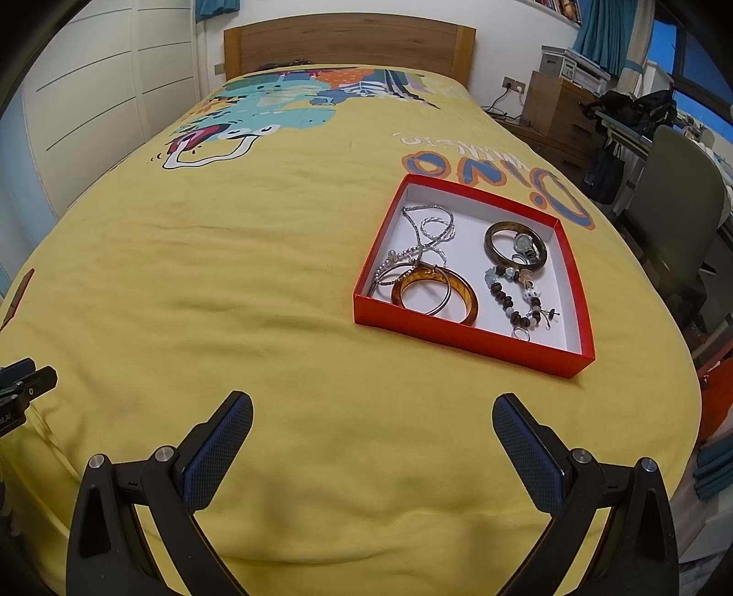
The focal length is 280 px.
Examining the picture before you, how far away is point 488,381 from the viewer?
0.632ft

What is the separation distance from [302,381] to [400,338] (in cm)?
8.0

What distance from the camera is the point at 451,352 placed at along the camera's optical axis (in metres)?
0.21

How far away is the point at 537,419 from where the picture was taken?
0.17 m

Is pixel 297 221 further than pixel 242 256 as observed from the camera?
Yes

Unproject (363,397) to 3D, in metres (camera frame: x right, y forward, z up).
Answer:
(-0.006, 0.183, -0.057)

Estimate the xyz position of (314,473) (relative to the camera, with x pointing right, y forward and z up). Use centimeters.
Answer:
(-3.5, 14.8, -9.7)

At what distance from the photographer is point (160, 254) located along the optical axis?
0.27 m

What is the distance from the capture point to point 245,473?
0.14 m

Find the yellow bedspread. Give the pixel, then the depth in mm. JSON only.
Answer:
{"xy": [228, 284], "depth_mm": 241}

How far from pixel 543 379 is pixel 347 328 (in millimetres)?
165

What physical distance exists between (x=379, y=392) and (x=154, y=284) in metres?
0.27

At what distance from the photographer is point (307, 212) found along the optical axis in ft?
1.01

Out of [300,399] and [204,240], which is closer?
[300,399]

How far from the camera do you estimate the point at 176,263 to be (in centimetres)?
25.9

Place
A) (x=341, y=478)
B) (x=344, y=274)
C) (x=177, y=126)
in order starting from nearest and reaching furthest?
(x=341, y=478) → (x=344, y=274) → (x=177, y=126)

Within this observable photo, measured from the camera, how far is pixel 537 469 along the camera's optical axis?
0.213 feet

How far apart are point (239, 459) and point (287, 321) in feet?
0.37
